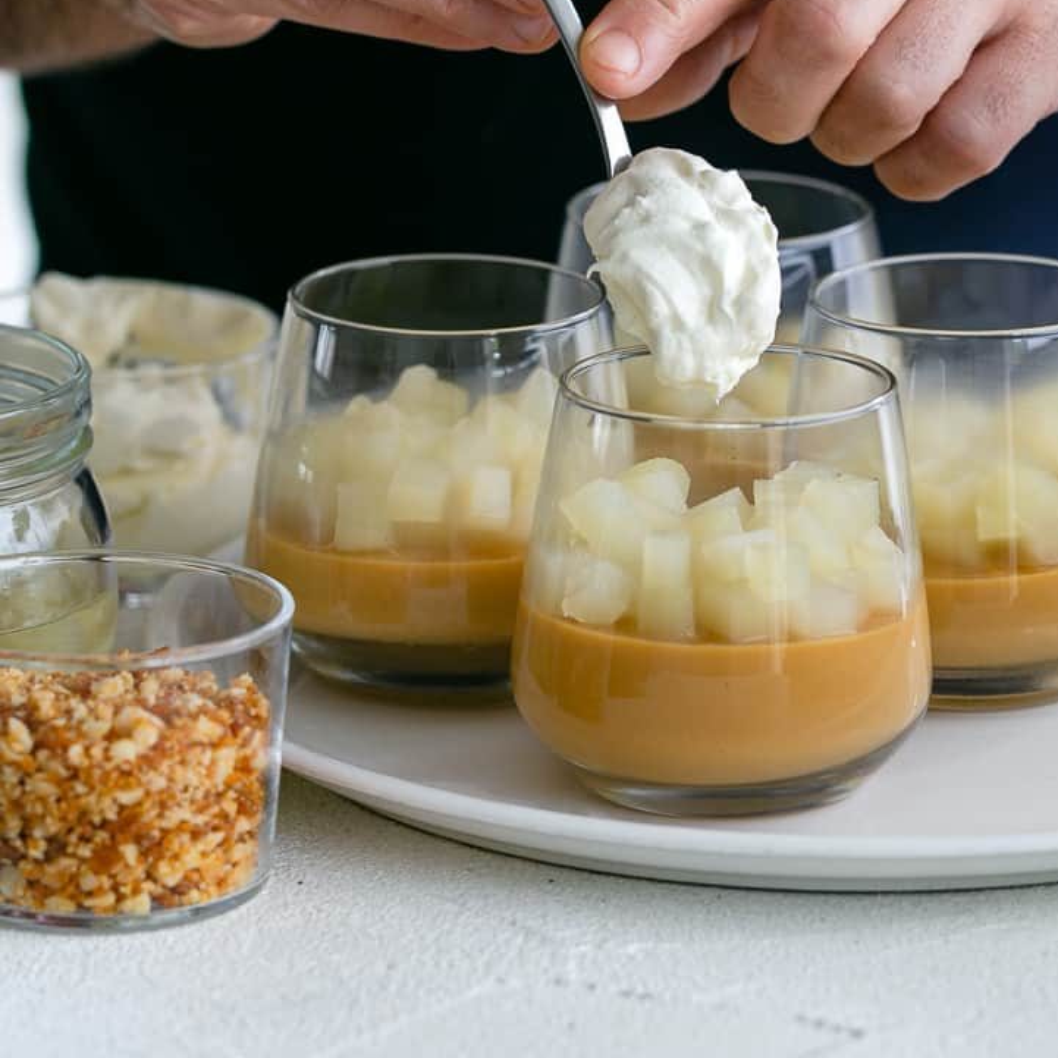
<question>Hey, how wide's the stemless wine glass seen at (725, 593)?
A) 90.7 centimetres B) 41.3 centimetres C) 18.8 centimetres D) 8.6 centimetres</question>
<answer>D</answer>
